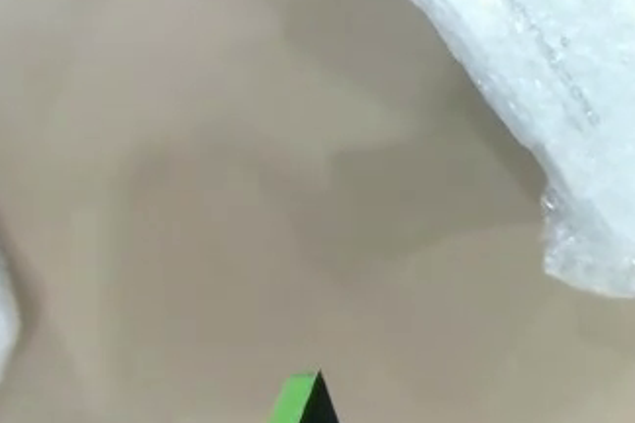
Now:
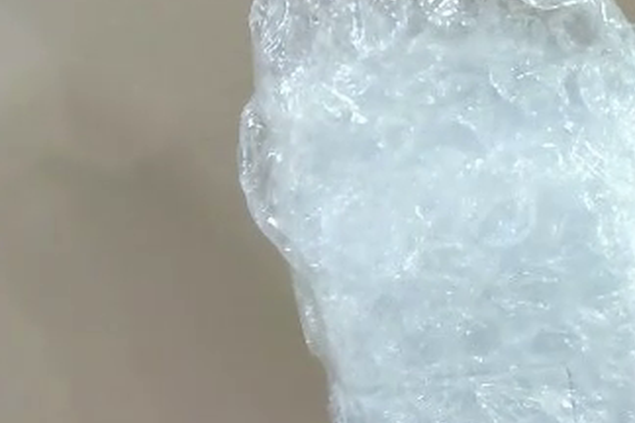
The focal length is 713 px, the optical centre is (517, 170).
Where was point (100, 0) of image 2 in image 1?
out of view
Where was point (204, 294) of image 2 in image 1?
[358, 86]
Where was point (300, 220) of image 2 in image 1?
out of view
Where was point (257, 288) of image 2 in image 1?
[389, 67]
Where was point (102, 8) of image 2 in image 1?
out of view
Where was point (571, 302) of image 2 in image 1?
out of view
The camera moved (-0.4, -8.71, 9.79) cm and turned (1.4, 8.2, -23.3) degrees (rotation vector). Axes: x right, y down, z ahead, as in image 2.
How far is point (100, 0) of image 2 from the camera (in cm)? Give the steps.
Match in image 1: out of view, so can't triangulate
Depth by eye ≈ 14.4 cm
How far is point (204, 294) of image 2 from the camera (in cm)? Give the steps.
Match in image 1: (358, 86)
Lens distortion: too large to triangulate
Depth by eye ≈ 16.5 cm
